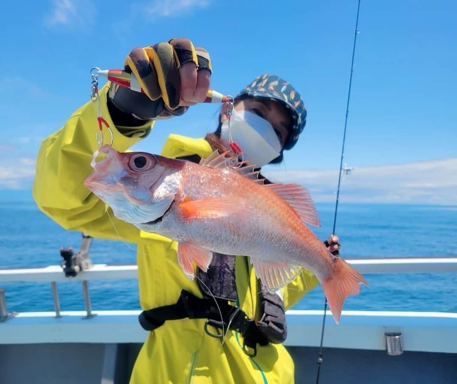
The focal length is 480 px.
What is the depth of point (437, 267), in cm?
136.8
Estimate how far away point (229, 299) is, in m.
0.940
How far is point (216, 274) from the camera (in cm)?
95.9
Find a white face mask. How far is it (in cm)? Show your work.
Pixel: (252, 137)
Opposite edges: (230, 119), (276, 157)
Size in pixels = sqrt((276 - 230)^2 + (157 - 119)^2) = 60 px
Physical size ≈ 12.4 cm
Depth = focal length * physical size / size in pixels = 480 * 12.4 / 60 = 99.2 cm
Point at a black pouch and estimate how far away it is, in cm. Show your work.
Pixel: (272, 318)
Opposite edges: (262, 284), (276, 343)
Size in pixels = sqrt((276 - 262)^2 + (343 - 284)^2) = 61 px
Physical size ≈ 12.2 cm
Depth = focal length * physical size / size in pixels = 480 * 12.2 / 61 = 96.0 cm
